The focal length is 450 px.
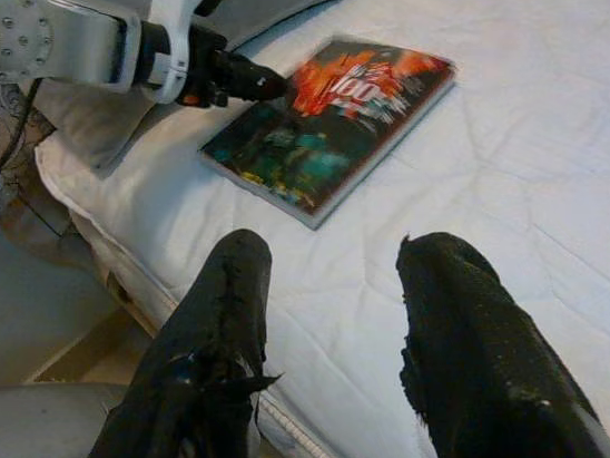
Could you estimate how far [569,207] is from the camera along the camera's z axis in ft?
0.964

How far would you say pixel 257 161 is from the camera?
39.2 cm

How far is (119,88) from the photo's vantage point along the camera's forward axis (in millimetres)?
311

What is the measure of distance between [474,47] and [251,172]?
248 mm

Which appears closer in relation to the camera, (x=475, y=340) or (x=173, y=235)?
(x=475, y=340)

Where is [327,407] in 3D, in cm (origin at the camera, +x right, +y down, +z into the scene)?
(1.4, 10.9, 27.7)

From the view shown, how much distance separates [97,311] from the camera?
952mm

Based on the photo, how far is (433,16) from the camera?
0.482 metres

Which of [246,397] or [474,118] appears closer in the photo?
[246,397]

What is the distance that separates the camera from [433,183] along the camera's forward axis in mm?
334

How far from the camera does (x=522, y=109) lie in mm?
360

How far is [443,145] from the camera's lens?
0.356 metres

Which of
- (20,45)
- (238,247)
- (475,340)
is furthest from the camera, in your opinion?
(20,45)

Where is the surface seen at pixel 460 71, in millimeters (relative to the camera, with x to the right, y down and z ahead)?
(142, -143, 409)

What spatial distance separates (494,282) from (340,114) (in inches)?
13.30

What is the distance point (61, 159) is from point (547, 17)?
0.549m

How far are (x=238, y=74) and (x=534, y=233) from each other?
24.6 centimetres

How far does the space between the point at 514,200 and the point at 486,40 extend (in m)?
0.208

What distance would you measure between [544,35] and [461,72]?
92mm

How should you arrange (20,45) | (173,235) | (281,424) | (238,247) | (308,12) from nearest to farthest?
1. (238,247)
2. (20,45)
3. (281,424)
4. (173,235)
5. (308,12)

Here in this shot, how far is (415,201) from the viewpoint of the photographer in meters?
0.327

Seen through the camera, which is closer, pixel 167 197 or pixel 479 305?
pixel 479 305

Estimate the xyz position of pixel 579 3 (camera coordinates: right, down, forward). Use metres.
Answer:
(0.271, -0.222, 0.440)
